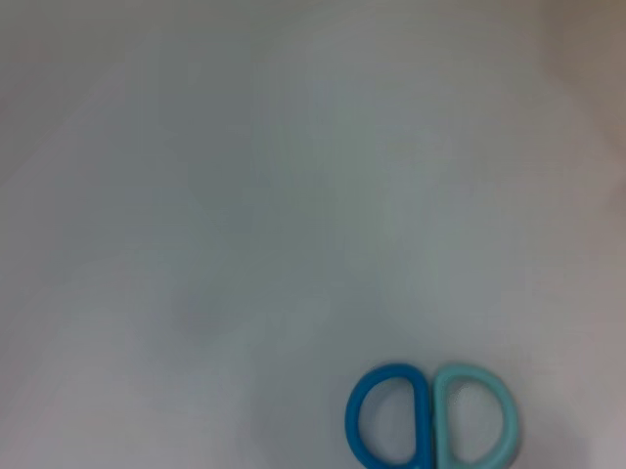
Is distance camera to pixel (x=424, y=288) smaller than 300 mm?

Yes

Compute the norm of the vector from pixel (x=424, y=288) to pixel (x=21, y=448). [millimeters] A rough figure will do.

142 mm

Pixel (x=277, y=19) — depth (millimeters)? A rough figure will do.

214 mm

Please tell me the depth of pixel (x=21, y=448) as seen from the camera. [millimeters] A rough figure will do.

195 mm

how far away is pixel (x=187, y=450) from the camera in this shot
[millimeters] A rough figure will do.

192 mm

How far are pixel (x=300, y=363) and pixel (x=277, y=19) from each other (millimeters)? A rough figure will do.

122 mm

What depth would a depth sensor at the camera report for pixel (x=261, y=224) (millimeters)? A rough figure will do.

203 mm

